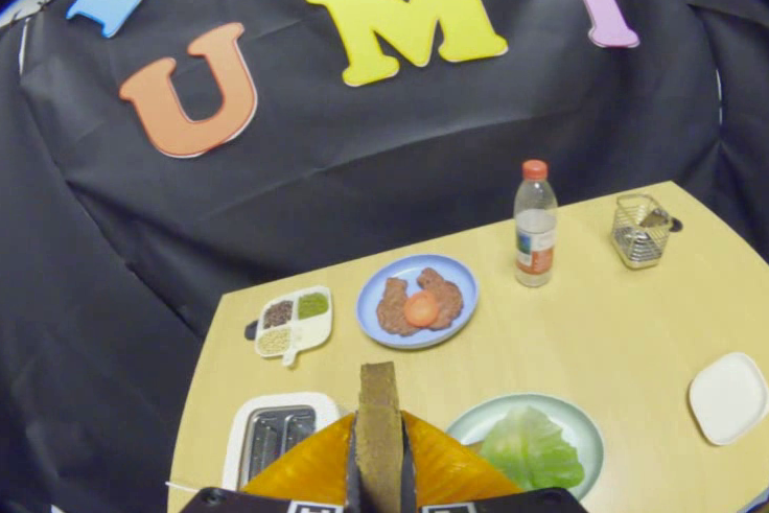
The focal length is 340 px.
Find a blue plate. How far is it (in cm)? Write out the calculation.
Location: (406, 265)
Endpoints: (357, 301), (476, 301)
Size in pixels = 476 - 357 = 119 px
True size ≈ 20.5 cm
Distance from the camera = focal length * true size / size in pixels = 340 * 20.5 / 119 = 58.6 cm
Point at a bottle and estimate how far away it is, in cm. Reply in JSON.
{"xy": [537, 203], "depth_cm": 42.1}
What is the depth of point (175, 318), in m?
0.813
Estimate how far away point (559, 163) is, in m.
0.724
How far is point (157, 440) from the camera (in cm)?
62.2
